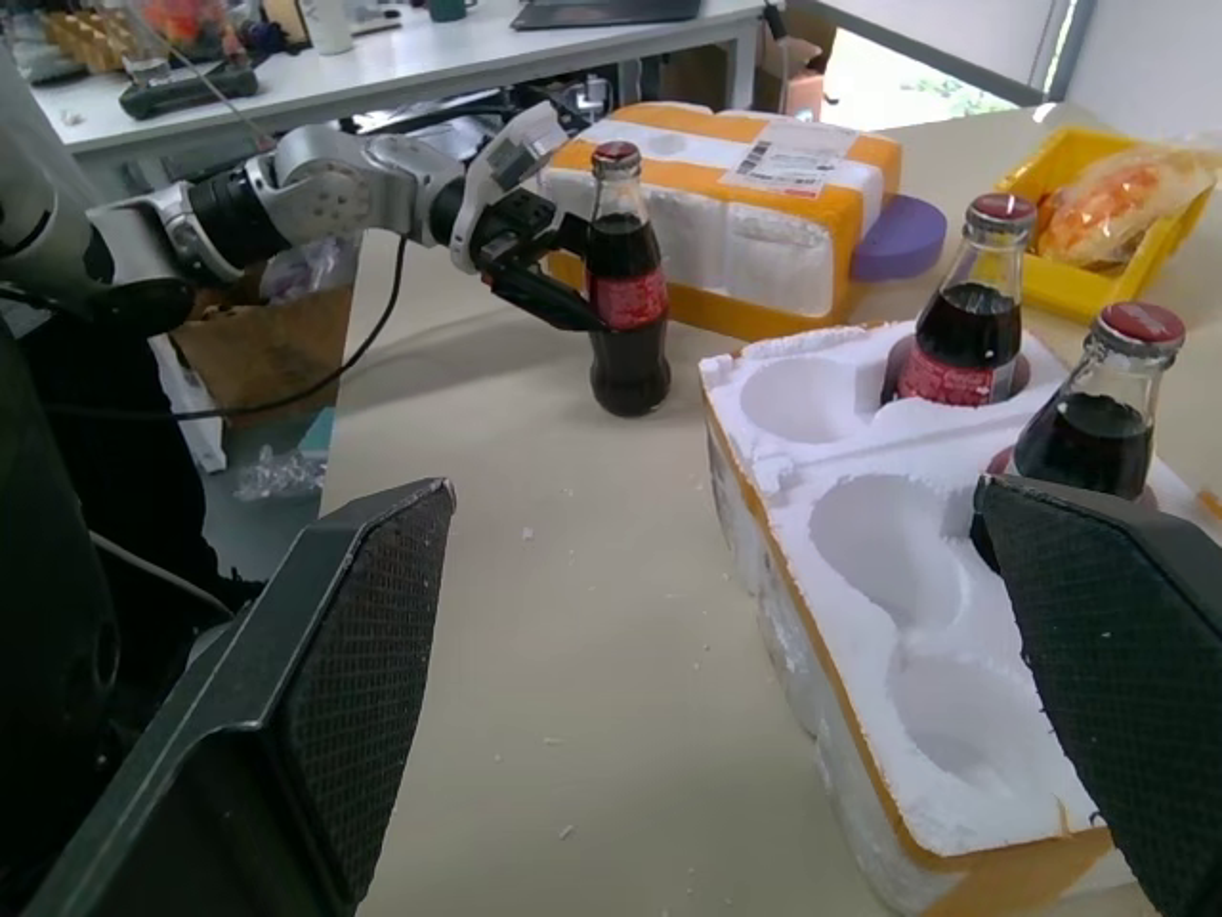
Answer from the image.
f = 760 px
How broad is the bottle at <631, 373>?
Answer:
4.8 cm
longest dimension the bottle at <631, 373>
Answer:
17.4 cm
